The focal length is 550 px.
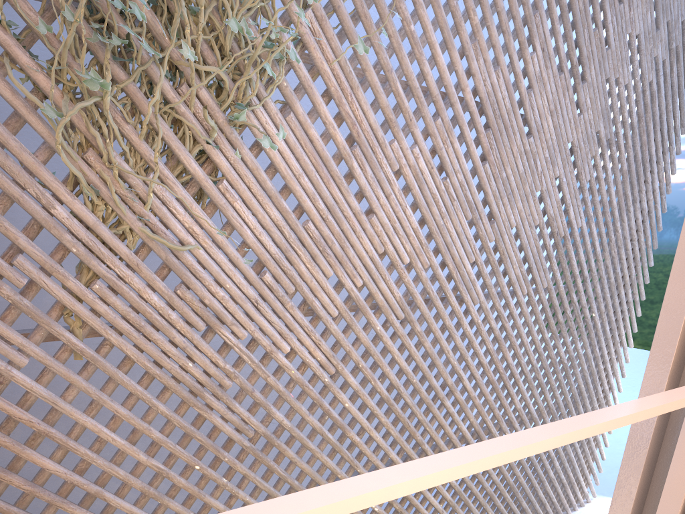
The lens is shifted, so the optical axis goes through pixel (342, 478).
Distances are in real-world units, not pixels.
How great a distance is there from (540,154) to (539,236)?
1.36 ft

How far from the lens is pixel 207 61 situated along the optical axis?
1.47 m

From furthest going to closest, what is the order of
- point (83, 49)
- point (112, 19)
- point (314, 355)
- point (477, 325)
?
point (477, 325), point (314, 355), point (112, 19), point (83, 49)

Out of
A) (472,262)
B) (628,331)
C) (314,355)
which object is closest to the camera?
(314,355)

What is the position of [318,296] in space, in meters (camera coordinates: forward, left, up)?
(1.97, 0.09, 0.65)

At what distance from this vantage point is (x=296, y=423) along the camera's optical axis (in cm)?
376

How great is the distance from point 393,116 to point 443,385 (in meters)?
1.20

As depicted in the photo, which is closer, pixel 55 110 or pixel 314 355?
pixel 55 110

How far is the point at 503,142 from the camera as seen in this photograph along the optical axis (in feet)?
7.80

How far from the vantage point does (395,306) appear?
2246 mm

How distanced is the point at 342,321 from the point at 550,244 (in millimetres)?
1370

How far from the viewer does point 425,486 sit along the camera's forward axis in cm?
26

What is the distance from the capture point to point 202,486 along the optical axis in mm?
1970

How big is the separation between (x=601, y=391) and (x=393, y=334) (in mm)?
2220

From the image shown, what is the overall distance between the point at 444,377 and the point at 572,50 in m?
1.55

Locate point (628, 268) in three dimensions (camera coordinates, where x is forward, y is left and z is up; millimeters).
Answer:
(3757, -1952, 1431)

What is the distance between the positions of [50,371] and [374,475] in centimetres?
152

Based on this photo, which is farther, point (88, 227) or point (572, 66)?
point (572, 66)

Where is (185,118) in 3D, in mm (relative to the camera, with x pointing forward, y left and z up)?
(1482, 422, 968)

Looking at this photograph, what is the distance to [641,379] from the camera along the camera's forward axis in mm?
8472

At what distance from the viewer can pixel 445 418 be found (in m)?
2.85

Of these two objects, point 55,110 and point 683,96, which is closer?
point 55,110

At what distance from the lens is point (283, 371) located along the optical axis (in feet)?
6.73
